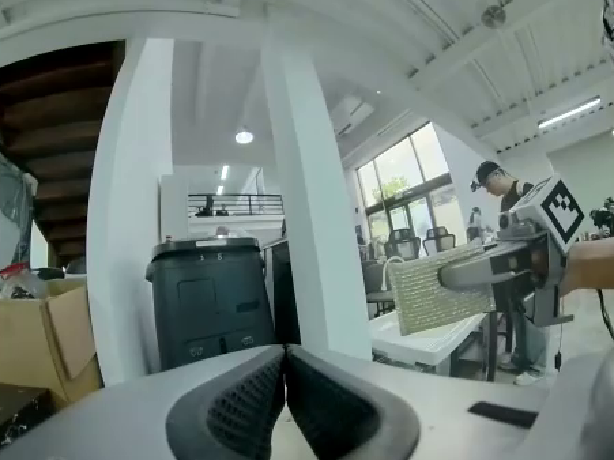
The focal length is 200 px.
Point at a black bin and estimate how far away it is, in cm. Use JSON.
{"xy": [213, 300], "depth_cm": 89.7}
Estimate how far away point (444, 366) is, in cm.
60.6
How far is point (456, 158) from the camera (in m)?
4.058
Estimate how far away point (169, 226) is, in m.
1.871
